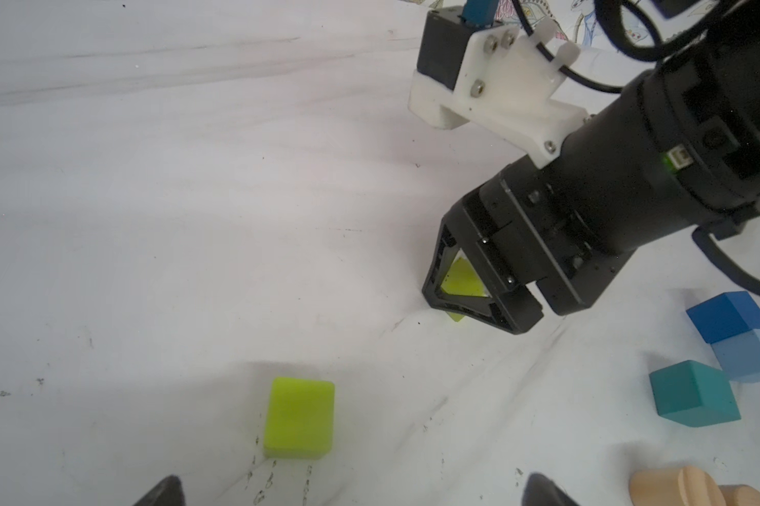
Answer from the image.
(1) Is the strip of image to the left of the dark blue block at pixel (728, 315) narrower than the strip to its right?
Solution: no
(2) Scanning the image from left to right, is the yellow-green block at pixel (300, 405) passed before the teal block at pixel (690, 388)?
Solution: yes
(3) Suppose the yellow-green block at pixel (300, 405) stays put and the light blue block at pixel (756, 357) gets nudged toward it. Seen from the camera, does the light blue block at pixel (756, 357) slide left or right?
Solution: left
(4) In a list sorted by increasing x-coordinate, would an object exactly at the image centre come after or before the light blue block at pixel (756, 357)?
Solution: before
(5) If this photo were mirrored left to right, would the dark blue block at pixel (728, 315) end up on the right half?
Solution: no
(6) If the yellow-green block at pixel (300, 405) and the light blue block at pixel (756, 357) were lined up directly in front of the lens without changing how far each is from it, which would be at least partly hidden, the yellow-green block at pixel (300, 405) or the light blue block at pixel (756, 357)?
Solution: the light blue block
